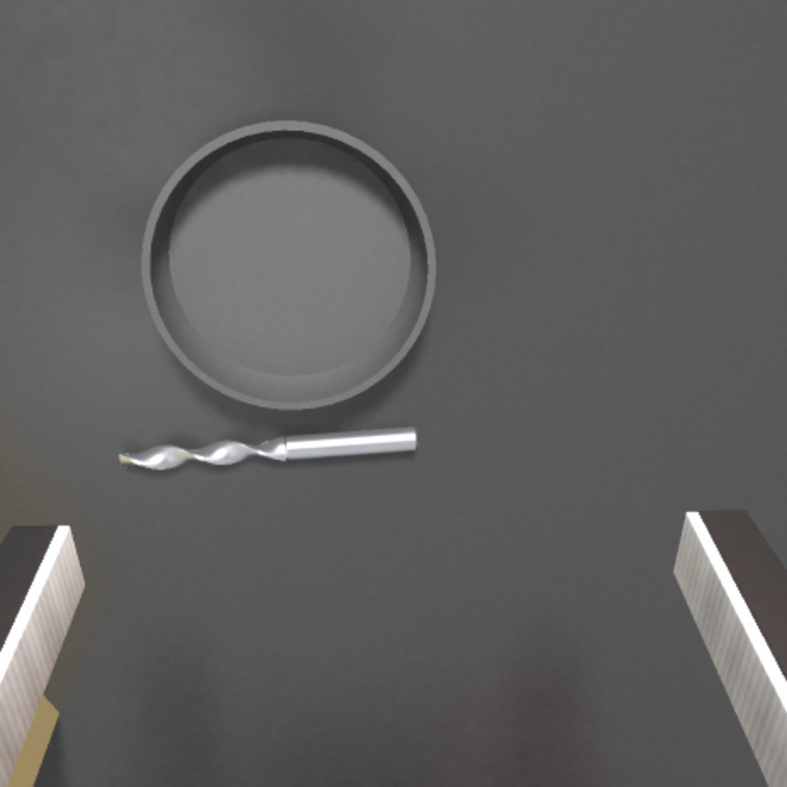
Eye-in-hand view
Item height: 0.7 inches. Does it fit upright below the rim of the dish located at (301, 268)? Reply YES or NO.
NO
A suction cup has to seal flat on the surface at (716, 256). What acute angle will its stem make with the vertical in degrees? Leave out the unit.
0
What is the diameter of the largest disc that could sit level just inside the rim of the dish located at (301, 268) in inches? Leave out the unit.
2.0
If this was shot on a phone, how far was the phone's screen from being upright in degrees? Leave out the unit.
67
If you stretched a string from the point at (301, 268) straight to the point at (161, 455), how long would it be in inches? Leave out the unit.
1.9
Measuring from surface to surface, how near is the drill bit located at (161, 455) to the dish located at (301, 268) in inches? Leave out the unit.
0.4
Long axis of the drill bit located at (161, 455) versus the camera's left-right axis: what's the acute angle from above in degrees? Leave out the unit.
2
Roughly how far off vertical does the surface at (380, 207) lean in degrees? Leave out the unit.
90
